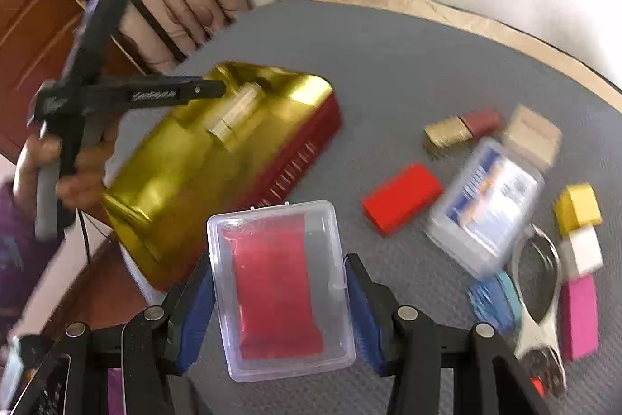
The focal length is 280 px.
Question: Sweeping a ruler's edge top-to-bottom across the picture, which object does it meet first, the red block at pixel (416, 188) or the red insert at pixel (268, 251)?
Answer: The red block.

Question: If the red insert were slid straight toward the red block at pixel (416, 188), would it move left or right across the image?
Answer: Right.

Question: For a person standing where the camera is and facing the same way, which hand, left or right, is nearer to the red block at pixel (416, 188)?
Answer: Right.

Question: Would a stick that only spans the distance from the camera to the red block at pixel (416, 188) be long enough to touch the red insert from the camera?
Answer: Yes.

